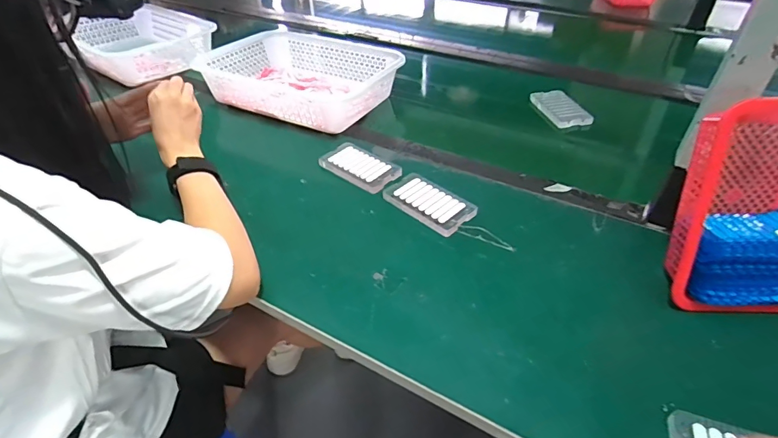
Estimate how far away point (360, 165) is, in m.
0.679
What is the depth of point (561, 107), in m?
0.859
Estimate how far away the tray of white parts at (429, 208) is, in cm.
61.4
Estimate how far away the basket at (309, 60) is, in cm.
88.2
